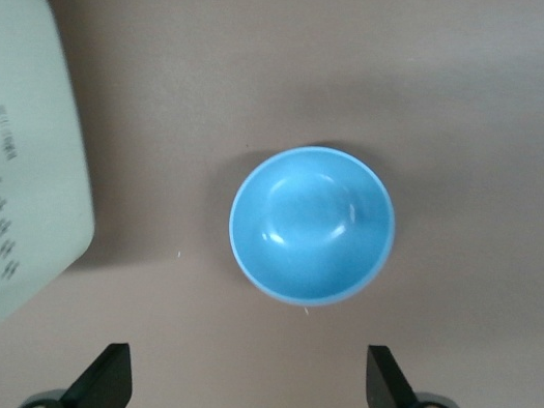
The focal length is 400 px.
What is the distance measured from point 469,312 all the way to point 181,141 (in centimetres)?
33.5

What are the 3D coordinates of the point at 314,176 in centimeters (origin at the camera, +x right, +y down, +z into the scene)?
(3.7, -2.4, 35.2)

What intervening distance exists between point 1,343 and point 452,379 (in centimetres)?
48.1

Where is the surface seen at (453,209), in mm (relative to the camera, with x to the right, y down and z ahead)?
(173, 5, 383)

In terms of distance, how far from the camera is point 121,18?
0.335 meters

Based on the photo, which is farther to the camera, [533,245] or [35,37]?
[533,245]

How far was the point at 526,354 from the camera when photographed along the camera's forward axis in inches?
16.71

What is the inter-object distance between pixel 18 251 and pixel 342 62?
28.3 cm

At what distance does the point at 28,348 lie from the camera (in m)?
0.410

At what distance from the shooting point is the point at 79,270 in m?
0.390

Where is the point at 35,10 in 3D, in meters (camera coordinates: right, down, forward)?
(-0.169, -0.138, 0.290)

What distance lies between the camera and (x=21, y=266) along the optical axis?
248 mm

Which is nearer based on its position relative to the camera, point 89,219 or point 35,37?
point 35,37

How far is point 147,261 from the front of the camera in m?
0.389

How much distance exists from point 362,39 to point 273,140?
11.3 centimetres

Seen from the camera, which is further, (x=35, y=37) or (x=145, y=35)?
(x=145, y=35)

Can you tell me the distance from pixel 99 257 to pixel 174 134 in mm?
142

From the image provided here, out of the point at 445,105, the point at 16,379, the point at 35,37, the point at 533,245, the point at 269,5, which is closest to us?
the point at 35,37

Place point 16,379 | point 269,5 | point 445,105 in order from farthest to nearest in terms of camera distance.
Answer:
1. point 16,379
2. point 445,105
3. point 269,5

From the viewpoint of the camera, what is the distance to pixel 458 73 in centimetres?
35.1

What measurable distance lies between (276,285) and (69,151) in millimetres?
201

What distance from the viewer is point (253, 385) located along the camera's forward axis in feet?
1.401

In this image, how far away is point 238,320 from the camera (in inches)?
16.06
